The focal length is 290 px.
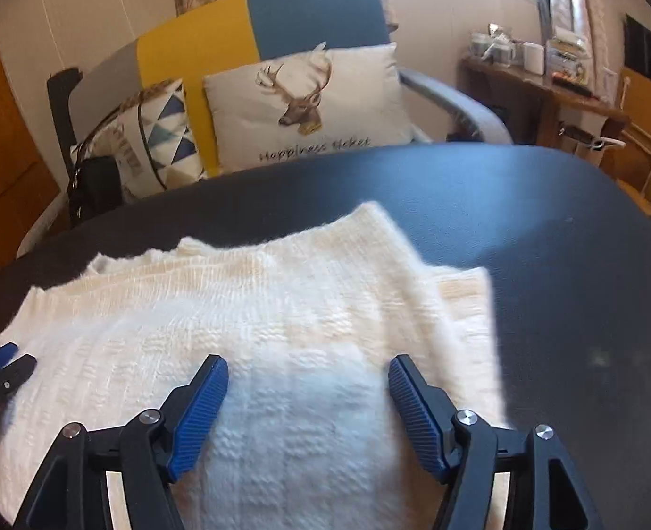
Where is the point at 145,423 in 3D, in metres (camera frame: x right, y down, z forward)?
(-0.051, 0.045, 0.062)

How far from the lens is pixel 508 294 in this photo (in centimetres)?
15.7

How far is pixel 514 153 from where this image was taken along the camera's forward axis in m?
0.285

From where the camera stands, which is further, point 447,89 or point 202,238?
point 447,89

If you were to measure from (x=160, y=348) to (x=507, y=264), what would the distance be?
0.754 feet

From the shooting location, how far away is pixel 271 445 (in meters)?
0.103

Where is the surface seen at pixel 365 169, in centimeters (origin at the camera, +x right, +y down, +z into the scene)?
(4.1, -9.6, 27.9)

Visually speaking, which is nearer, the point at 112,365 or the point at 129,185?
the point at 112,365

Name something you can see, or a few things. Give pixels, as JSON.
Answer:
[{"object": "table", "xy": [573, 257]}]

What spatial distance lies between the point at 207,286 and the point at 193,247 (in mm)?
51

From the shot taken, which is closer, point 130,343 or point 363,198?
point 130,343

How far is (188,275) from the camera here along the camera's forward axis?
0.191 m

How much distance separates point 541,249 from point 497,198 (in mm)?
67

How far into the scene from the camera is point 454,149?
11.61 inches

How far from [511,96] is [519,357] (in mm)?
1215

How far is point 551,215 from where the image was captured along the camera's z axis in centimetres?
20.0

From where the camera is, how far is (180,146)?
66.9 cm

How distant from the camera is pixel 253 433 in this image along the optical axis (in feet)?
0.348
